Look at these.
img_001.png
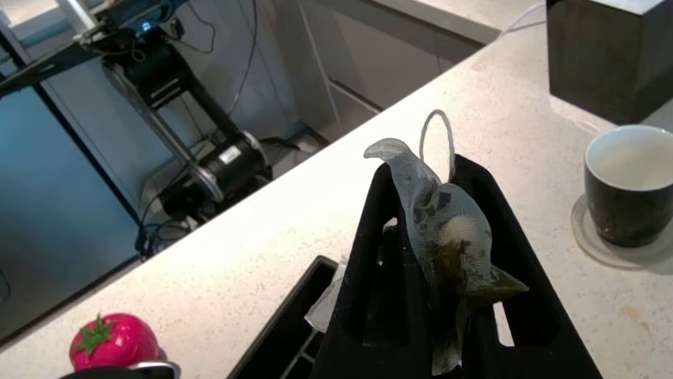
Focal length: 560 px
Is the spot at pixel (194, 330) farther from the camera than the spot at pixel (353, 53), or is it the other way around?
the spot at pixel (353, 53)

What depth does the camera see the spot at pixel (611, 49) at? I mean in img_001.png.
58.5 centimeters

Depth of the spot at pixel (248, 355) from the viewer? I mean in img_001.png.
45.2 centimeters

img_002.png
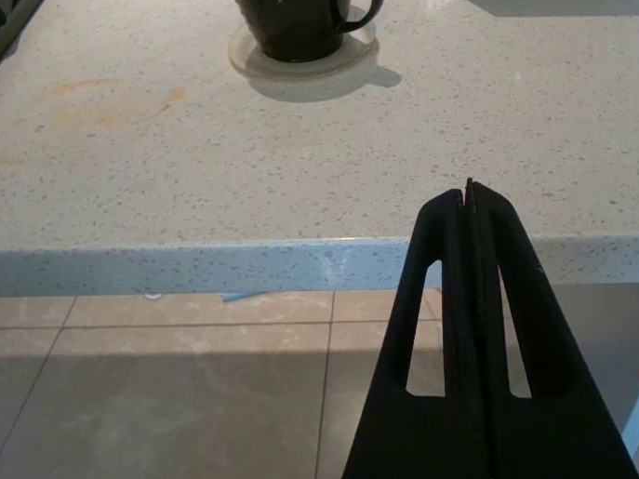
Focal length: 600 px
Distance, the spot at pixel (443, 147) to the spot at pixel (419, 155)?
1.5 centimeters

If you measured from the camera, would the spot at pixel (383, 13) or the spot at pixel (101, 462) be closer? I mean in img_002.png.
the spot at pixel (383, 13)

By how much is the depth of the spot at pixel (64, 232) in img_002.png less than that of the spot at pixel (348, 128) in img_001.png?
136.8 centimeters

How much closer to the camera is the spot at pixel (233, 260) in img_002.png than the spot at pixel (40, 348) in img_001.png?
33.5 centimeters

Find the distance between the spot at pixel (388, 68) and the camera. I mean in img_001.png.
127.2 centimeters

